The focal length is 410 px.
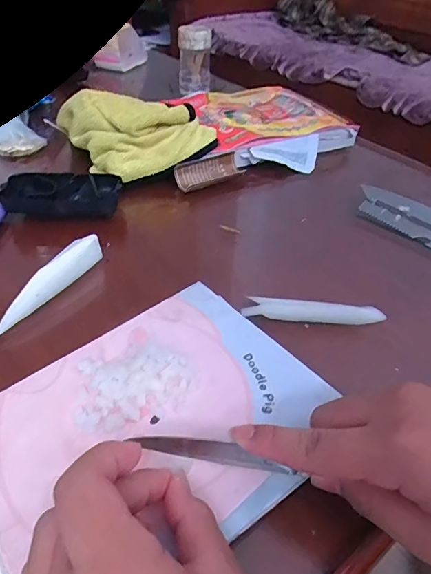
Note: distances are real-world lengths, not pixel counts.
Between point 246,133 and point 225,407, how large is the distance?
365 mm

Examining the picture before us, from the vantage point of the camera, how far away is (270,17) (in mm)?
1547

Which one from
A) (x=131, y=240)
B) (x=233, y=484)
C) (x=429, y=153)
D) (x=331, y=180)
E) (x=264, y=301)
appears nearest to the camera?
(x=233, y=484)

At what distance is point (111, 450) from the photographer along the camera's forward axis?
177 millimetres

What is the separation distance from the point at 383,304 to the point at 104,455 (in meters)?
0.279

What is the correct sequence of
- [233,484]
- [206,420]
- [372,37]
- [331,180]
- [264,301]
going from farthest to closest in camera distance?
[372,37], [331,180], [264,301], [206,420], [233,484]

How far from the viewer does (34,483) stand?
0.214 metres

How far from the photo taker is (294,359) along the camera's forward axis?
28.0 centimetres

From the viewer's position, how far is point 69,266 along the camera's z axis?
1.102ft

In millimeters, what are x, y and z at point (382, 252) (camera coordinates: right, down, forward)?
(164, -34, 406)

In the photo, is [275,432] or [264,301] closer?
[275,432]

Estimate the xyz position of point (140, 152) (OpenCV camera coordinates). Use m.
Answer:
(-0.084, -0.150, 0.460)

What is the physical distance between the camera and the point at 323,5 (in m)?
1.433

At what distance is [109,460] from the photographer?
16.9 centimetres

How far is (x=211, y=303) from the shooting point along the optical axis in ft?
1.031

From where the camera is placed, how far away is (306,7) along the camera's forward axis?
4.830 ft

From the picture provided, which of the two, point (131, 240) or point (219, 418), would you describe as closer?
point (219, 418)

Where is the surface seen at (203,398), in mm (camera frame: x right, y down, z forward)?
(-7, 69, 255)

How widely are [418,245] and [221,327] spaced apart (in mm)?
231

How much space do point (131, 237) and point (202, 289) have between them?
0.150 m

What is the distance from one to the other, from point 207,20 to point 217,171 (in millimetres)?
1204

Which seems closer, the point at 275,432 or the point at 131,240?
the point at 275,432

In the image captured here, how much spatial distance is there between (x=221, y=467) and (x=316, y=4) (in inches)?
66.13
